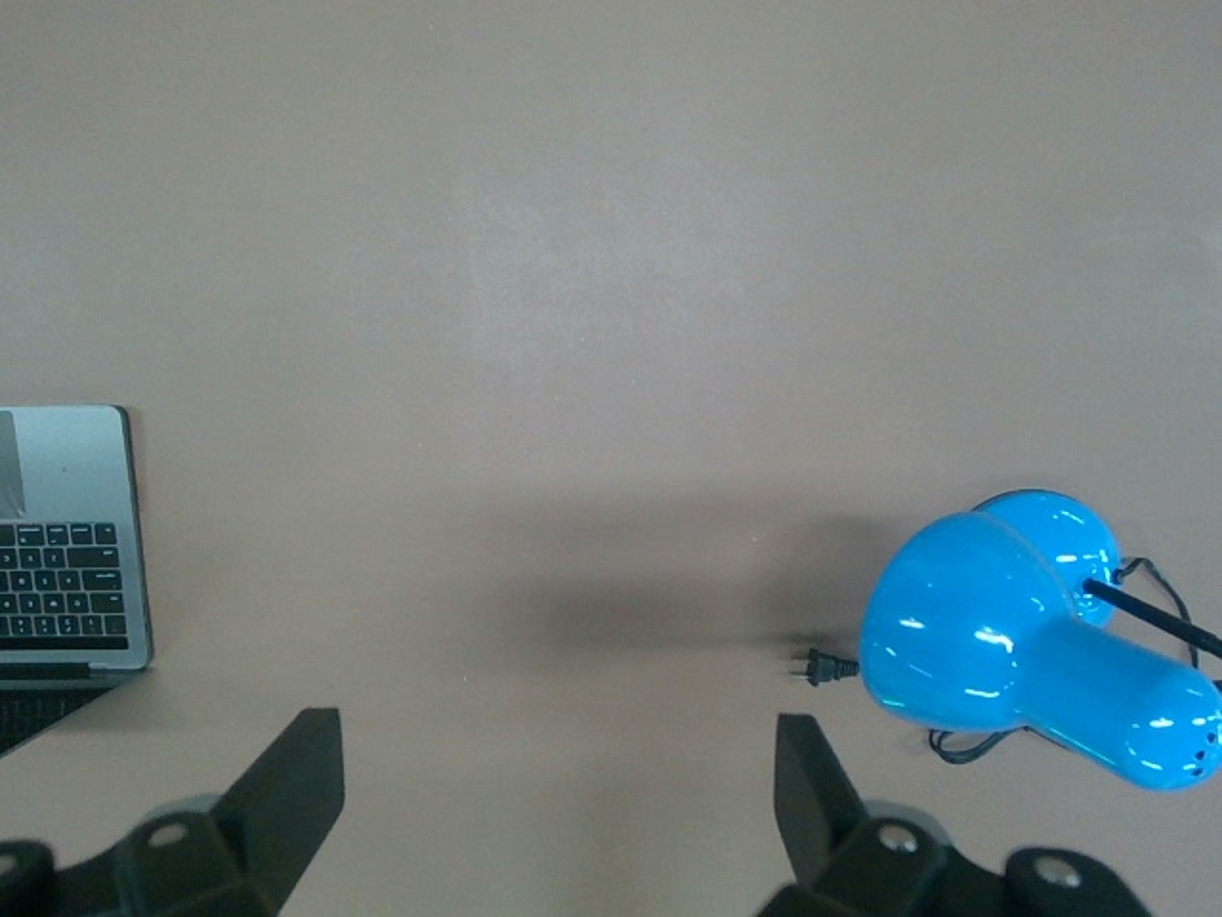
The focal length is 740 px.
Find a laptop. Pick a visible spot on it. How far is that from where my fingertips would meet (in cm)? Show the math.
Where the fingertips would meet: pixel (567, 730), depth ≈ 16.4 cm
Laptop: pixel (73, 600), depth ≈ 57.8 cm
Forward = object depth − fingertip depth = 57.8 − 16.4 = 41.4 cm
Right of the fingertips ≈ -41.8 cm
Down from the fingertips ≈ 5.0 cm
Distance = √(forward² + right² + down²) = √(41.4² + (-41.8)² + 5.0²) = 59.0 cm
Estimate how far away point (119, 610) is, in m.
0.579
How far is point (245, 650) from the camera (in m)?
0.591
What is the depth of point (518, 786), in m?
0.604
